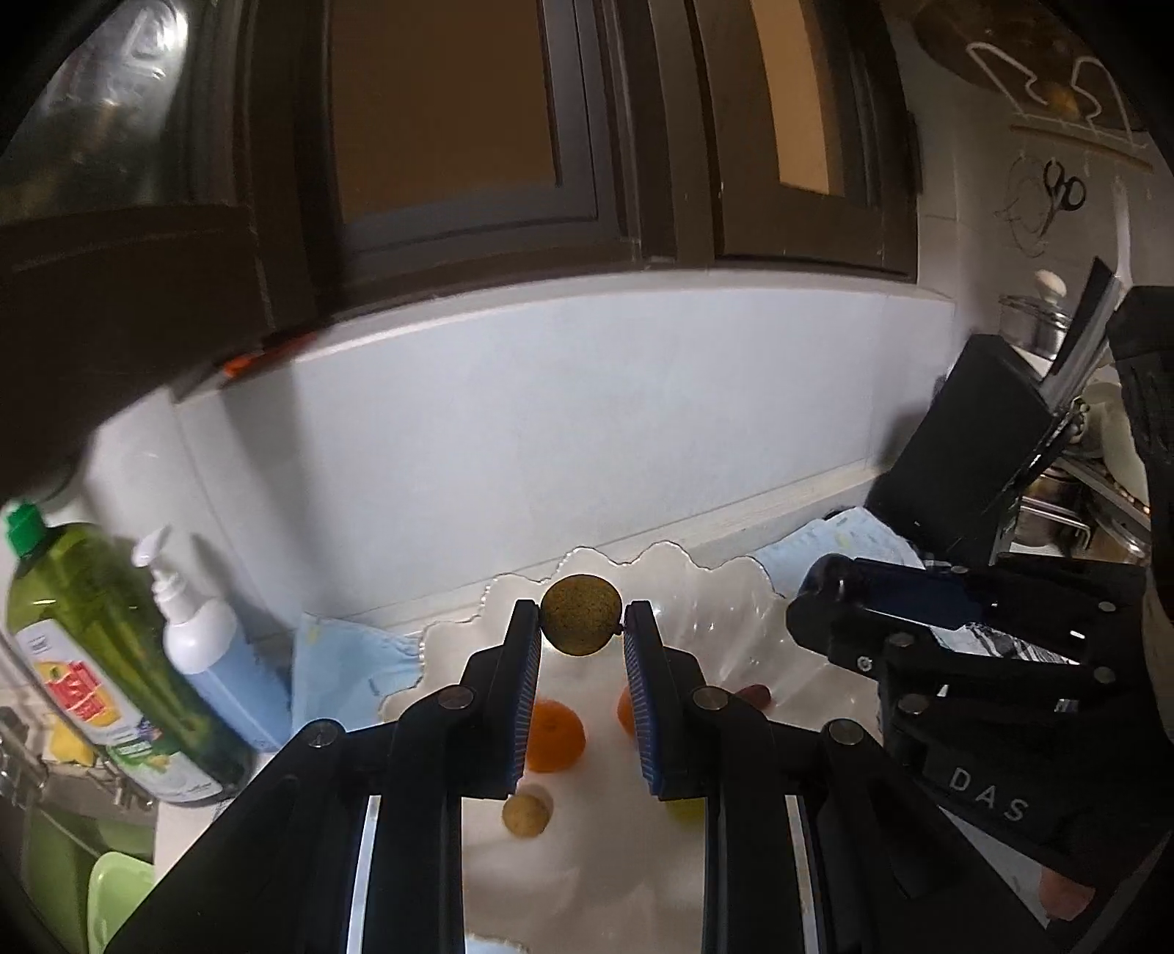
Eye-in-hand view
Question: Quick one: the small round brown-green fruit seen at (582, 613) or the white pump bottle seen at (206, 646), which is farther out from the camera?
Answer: The white pump bottle.

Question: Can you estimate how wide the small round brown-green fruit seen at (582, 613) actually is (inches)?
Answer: About 0.8in.

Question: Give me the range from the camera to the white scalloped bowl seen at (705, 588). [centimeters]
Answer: About 31.3cm.

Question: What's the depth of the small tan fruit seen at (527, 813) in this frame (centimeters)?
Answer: About 20.3cm.

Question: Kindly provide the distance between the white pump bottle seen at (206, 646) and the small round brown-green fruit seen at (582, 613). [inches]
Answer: About 9.9in.

